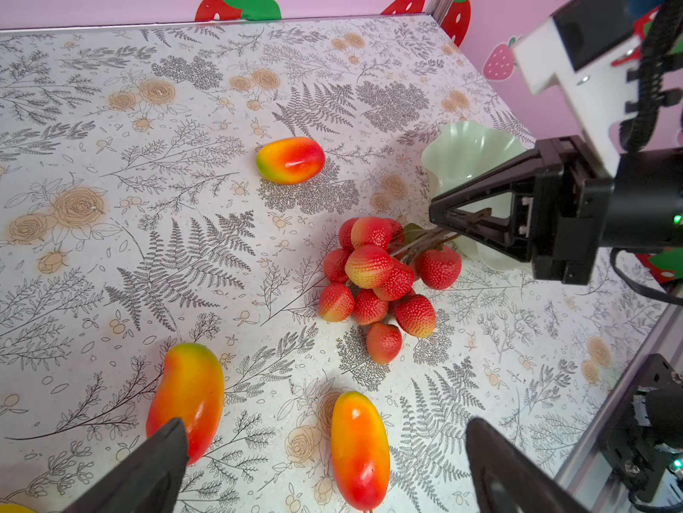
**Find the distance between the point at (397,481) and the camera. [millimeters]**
260 mm.

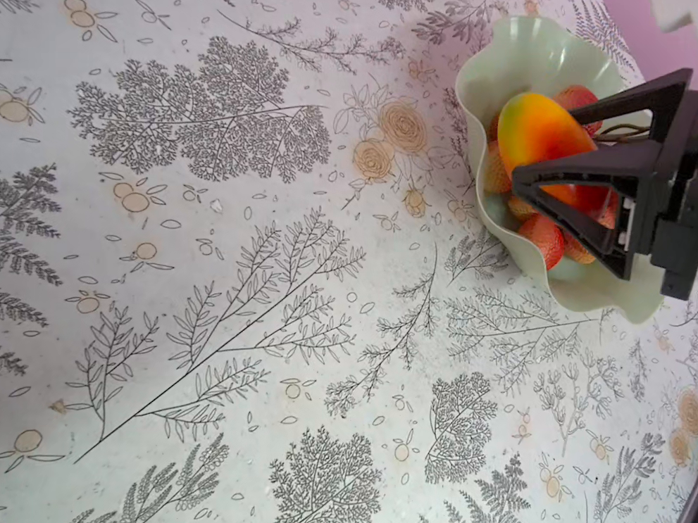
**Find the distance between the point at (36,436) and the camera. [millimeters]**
222 mm.

